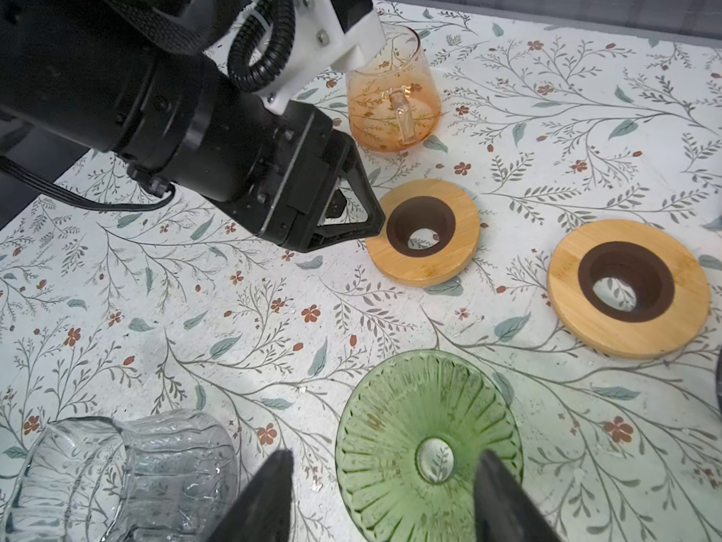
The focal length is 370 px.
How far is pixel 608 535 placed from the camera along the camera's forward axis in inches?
8.51

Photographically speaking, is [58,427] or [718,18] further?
[718,18]

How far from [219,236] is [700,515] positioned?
0.438 metres

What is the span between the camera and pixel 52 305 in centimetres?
42.7

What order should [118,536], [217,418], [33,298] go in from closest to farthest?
[118,536], [217,418], [33,298]

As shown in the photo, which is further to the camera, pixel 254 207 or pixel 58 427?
pixel 58 427

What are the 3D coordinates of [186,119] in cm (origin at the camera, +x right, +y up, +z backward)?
(-7.4, 6.1, -16.1)

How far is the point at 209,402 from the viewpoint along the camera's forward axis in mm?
326

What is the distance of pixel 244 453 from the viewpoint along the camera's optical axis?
0.298 metres

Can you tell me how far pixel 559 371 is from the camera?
26.2cm

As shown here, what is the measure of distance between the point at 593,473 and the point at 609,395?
0.162 ft

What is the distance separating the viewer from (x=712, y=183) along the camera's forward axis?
29.2 cm

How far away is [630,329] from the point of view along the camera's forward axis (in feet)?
0.777

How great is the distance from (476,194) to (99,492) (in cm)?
38.8

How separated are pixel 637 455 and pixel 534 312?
0.344 ft

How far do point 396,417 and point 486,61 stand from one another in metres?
0.400

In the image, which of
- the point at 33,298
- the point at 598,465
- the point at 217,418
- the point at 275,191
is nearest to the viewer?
the point at 275,191

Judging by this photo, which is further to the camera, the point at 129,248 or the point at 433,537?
the point at 129,248

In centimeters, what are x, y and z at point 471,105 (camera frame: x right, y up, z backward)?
(12.5, 17.5, -40.5)

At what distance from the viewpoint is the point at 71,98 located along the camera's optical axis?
13.9 cm

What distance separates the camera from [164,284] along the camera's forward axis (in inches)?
15.74

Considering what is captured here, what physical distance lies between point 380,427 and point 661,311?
0.198m

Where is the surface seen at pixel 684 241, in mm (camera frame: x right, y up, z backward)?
(258, 22, -278)
